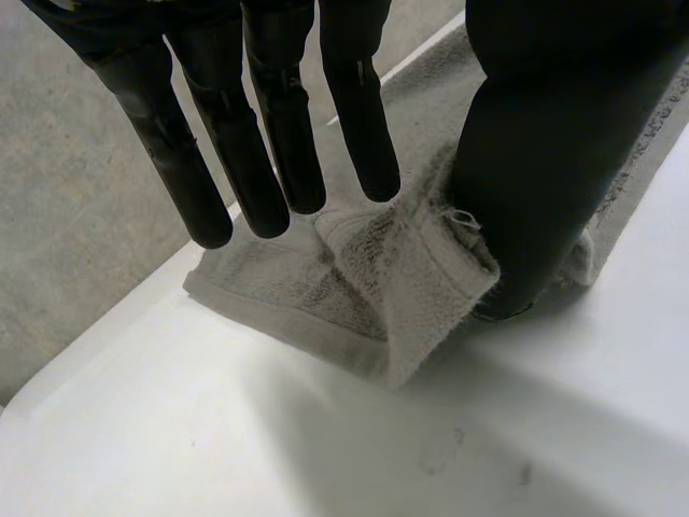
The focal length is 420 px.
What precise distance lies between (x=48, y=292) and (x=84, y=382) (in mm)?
228

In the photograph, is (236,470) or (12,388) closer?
(236,470)

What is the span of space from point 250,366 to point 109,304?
0.445 metres

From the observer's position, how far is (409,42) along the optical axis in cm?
76.3

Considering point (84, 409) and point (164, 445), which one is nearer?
point (164, 445)

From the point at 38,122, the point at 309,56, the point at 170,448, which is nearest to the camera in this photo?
the point at 170,448

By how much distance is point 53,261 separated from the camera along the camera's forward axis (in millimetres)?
560

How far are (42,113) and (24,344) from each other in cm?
30.3

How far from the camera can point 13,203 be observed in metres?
0.529

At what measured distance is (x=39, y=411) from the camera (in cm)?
42.5

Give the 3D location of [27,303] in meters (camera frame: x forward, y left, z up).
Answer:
(0.554, 0.421, -0.054)

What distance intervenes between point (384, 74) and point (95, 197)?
0.509m

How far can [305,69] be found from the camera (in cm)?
67.7

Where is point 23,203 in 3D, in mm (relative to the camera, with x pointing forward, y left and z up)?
(534, 411, 75)

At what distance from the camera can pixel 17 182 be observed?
0.528 m

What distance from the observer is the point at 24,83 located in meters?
0.514

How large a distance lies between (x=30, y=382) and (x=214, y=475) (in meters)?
0.492

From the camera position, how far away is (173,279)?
20.03 inches

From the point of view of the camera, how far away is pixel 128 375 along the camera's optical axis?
1.164 ft

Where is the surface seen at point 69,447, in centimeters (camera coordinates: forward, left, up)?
(31.6, 20.8, -14.0)

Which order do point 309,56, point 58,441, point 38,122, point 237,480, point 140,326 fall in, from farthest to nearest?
point 309,56
point 38,122
point 140,326
point 58,441
point 237,480

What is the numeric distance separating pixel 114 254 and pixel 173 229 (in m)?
0.087

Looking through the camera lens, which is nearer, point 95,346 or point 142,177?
point 95,346
